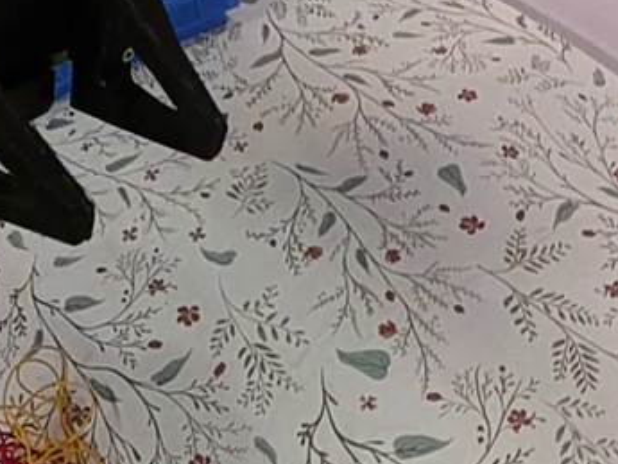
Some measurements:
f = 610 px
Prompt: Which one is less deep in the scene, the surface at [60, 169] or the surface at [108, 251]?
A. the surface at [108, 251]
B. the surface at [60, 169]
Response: B

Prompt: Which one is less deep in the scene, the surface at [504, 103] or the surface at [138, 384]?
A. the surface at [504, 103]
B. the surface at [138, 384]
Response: B

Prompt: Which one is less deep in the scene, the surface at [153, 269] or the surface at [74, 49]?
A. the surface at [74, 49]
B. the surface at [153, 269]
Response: A

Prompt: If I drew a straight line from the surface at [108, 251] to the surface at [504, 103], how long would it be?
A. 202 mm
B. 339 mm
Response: B

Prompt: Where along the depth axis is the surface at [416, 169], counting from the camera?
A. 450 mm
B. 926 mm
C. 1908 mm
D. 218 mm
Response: A

